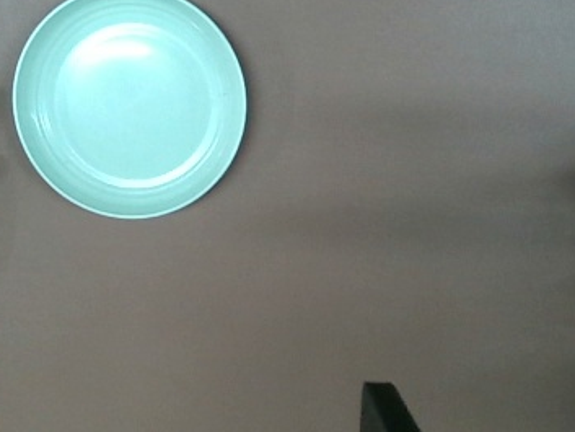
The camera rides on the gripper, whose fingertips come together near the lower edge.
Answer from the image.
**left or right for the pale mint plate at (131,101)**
left

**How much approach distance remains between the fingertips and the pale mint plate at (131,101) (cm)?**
39.9 cm

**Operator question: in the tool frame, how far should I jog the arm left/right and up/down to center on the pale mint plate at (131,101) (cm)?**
6.5 cm left; 9.4 cm up

